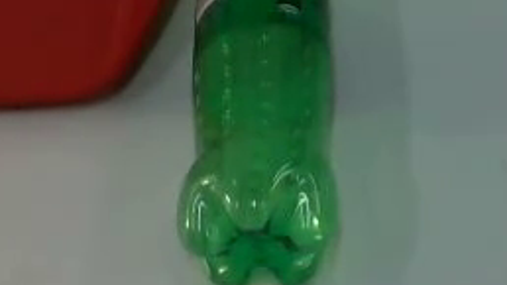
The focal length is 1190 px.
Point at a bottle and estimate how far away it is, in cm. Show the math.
Position in the image: (258, 207)
Opposite edges: (193, 72), (331, 72)
Size in pixels = 331 - 193 = 138 px
Actual size ≈ 5.7 cm
Depth = focal length × actual size / size in pixels = 1190 × 5.7 / 138 = 49.2 cm
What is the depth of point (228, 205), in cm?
44.9
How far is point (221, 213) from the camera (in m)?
0.451
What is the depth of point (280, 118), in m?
0.471
